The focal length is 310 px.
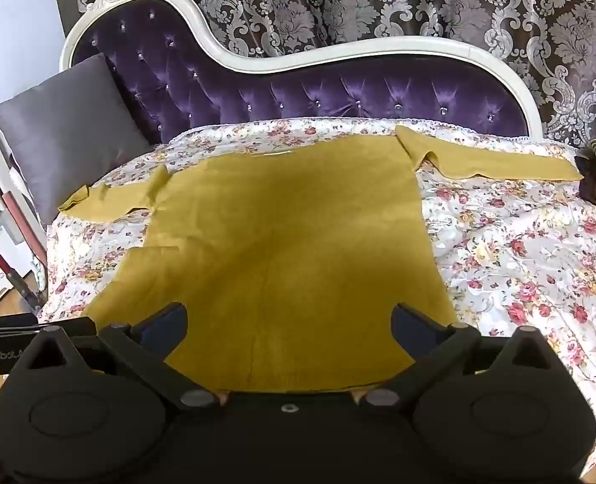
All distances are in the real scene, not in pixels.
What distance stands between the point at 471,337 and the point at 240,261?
28.4cm

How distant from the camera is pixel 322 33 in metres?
0.631

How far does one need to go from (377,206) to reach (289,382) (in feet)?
0.774

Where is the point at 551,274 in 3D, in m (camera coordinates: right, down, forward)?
(0.278, 0.038, 0.260)

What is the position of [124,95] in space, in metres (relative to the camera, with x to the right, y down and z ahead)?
(-0.503, -0.423, 0.737)

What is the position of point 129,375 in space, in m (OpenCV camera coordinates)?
(-0.041, 0.033, 0.064)

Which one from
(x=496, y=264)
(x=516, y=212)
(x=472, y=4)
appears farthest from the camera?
(x=472, y=4)

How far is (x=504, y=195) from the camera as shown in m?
0.375

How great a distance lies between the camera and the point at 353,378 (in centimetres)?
22.0

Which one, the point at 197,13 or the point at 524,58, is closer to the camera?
the point at 524,58

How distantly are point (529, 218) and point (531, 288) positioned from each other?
11.0cm

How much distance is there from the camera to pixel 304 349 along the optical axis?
9.57 inches

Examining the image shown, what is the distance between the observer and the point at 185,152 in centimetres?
66.9

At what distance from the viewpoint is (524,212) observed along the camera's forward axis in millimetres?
318

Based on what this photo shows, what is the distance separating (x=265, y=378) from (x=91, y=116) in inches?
28.93

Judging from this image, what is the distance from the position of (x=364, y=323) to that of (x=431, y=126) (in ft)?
1.439

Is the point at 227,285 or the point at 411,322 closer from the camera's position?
the point at 411,322

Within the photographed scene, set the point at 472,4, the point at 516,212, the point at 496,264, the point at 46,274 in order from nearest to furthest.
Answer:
the point at 496,264
the point at 516,212
the point at 472,4
the point at 46,274

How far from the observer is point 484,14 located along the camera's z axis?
40.2 cm

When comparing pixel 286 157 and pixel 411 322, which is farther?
pixel 286 157

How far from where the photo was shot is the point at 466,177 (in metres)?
0.415

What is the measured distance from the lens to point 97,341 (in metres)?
0.075

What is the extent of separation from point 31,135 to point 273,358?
738mm
